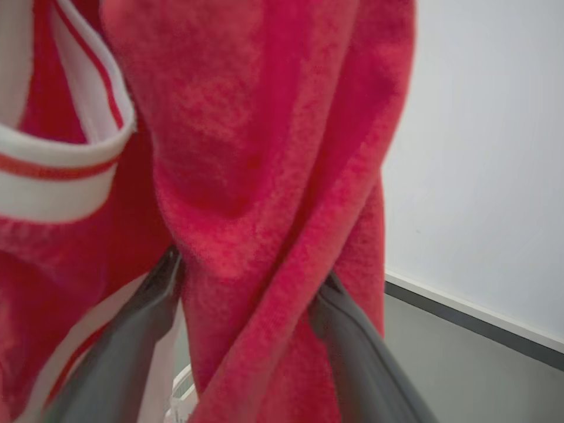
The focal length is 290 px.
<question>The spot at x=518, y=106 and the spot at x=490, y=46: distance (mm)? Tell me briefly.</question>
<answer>The straight-line distance between the spot at x=518, y=106 and the spot at x=490, y=46 is 99mm.</answer>
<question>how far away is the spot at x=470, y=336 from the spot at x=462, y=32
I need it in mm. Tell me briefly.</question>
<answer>The spot at x=462, y=32 and the spot at x=470, y=336 are 569mm apart.</answer>
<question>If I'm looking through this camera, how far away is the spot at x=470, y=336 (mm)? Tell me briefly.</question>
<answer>The spot at x=470, y=336 appears at a camera distance of 619mm.</answer>
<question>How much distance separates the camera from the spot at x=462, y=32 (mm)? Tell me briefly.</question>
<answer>From the lens, the spot at x=462, y=32 is about 483mm away.</answer>
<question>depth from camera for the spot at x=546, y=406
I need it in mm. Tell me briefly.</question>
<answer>From the viewpoint of this photo, the spot at x=546, y=406 is 490mm away.</answer>
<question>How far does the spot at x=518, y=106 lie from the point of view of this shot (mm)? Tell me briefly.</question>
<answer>The z-distance from the camera to the spot at x=518, y=106 is 480mm.</answer>
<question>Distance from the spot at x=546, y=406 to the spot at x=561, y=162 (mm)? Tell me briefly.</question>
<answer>distance from the spot at x=561, y=162 to the spot at x=546, y=406 is roughly 411mm</answer>
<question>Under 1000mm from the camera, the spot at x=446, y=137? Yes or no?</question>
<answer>Yes.</answer>
